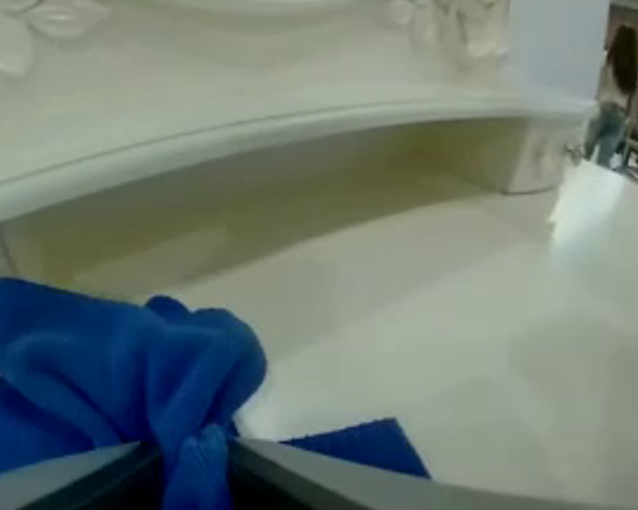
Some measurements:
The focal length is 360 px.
How far away from the viewer does the surface at (383, 15) sit? 293 millimetres.
How far away from the viewer does the surface at (451, 295) sit? 216 millimetres.
How far away from the viewer does the surface at (224, 349) sit? 108 millimetres.
